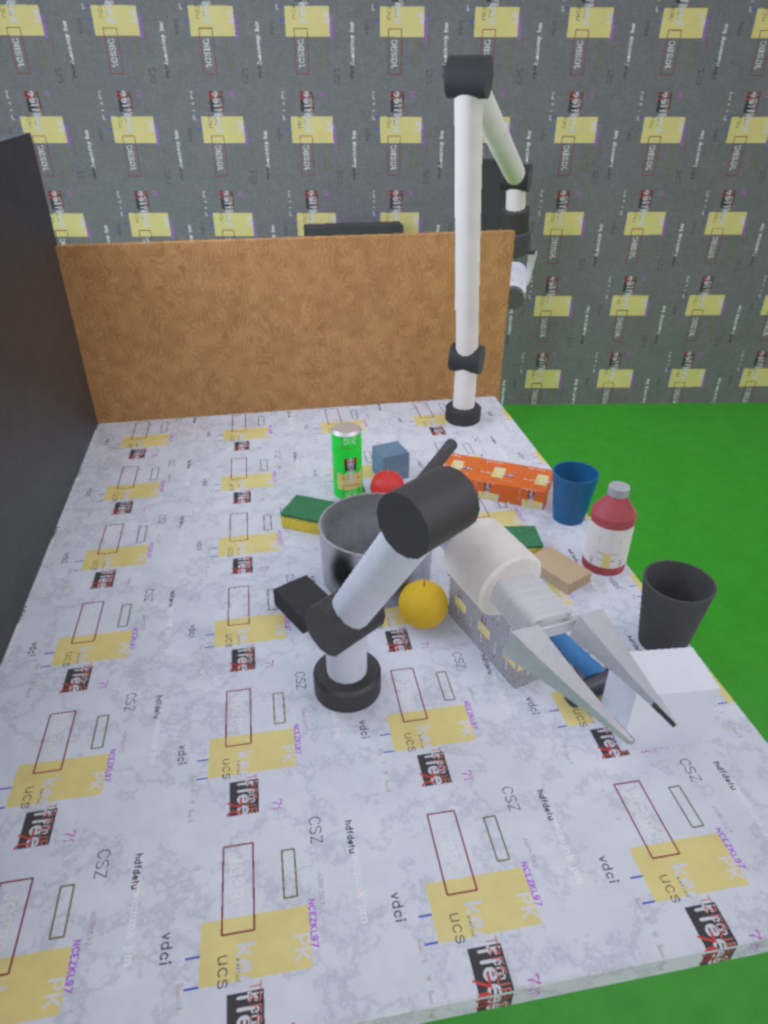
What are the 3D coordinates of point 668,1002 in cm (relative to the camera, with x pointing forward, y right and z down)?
(136.5, 56.4, 97.2)

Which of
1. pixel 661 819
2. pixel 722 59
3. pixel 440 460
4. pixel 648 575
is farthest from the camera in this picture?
pixel 722 59

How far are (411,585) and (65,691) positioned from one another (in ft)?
1.508

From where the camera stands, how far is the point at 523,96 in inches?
119.45

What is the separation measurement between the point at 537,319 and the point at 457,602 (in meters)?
2.936

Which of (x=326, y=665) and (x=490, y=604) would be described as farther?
(x=326, y=665)

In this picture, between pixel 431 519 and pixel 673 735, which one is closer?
pixel 431 519

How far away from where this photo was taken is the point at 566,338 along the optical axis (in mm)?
3629

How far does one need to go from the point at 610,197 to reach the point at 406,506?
10.627 ft

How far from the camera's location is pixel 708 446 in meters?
3.401

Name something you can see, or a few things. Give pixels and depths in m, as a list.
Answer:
- box [562, 570]: 1.036 m
- cup [670, 614]: 0.863 m

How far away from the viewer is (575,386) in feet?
12.388

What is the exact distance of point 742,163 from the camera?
320.2cm

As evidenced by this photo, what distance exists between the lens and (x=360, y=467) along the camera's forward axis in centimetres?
121.9

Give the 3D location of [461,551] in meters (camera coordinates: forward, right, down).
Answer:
(0.669, 0.075, 0.038)

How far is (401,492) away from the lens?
58.9 centimetres

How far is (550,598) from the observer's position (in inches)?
24.91

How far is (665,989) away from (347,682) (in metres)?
1.122
